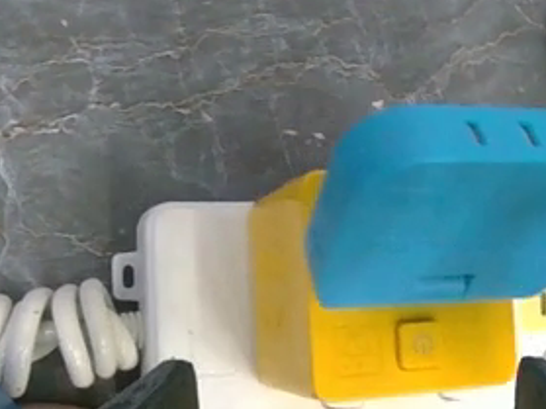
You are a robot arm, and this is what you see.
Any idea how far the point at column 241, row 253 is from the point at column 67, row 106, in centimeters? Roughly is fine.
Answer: The distance is about 8 cm.
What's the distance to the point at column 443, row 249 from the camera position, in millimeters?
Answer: Looks like 187 mm.
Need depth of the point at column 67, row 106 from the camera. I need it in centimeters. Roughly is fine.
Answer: Depth: 29 cm.
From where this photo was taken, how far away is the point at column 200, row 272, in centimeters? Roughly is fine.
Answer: Roughly 26 cm.
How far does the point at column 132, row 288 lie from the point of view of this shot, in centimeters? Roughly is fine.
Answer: Maybe 28 cm.
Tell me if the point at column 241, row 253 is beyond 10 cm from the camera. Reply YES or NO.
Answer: YES
